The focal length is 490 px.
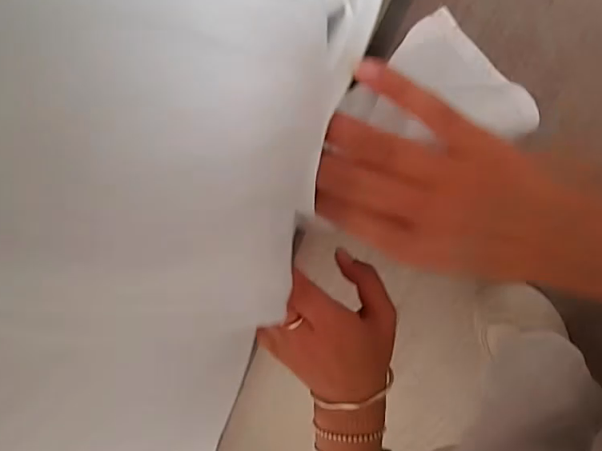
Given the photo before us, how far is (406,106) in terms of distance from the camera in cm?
20.0

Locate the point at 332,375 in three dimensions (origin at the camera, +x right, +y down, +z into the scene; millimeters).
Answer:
(20, 99, 314)

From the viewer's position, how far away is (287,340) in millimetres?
308

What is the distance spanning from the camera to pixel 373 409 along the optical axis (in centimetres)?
35.0

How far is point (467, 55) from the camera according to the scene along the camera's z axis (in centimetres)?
24.0

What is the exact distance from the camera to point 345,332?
0.30 metres

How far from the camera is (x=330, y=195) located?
0.22 metres

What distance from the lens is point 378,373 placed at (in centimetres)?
33.4

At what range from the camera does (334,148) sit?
8.46 inches

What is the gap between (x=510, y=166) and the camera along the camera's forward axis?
20.5cm

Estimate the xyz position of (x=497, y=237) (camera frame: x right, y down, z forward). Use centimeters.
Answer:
(8.8, 0.5, 20.8)
